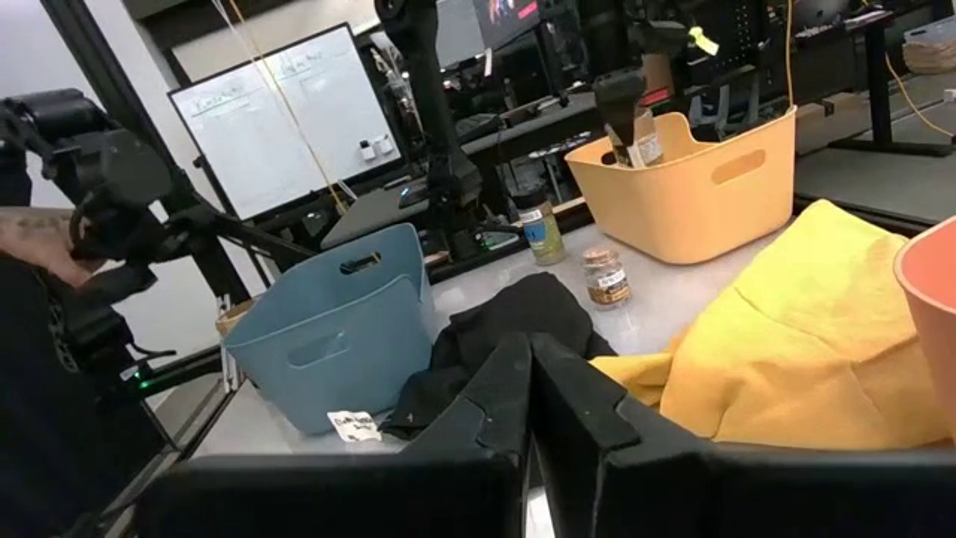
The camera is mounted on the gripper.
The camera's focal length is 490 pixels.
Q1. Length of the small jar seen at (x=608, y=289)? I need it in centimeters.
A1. 6.5

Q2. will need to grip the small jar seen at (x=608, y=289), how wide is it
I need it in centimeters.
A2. 3.8

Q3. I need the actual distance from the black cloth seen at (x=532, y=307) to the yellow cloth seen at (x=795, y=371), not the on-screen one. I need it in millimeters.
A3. 233

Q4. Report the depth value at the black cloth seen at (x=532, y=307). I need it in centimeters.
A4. 45.8

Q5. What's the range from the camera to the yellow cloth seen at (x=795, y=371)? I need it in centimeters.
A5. 26.4

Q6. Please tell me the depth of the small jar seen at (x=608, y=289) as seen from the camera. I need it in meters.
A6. 0.497

